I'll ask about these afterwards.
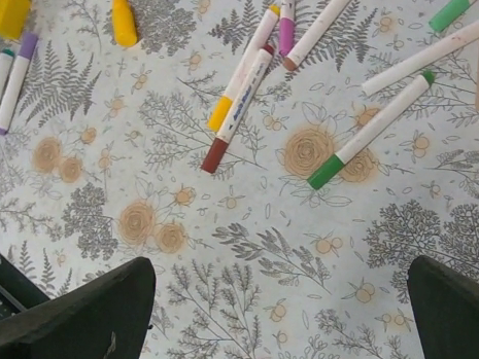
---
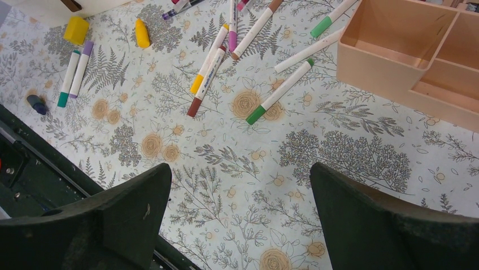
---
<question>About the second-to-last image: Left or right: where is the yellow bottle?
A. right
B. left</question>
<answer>B.</answer>
